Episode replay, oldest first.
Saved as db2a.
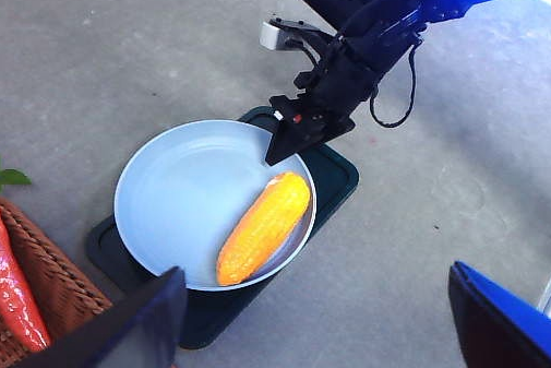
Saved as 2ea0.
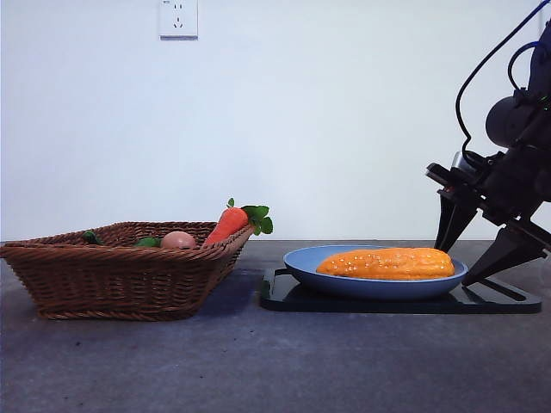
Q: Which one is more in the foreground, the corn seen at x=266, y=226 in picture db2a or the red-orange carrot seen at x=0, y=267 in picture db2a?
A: red-orange carrot
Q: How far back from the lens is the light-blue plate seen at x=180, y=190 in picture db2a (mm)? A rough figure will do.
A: 539
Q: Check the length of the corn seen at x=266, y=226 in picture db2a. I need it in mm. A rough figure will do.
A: 136
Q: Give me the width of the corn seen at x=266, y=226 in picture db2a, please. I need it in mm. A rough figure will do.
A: 47
